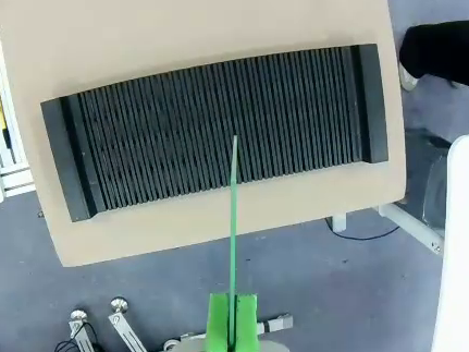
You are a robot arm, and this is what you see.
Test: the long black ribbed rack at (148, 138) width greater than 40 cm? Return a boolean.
false
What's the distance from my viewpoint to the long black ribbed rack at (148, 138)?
53.7 cm
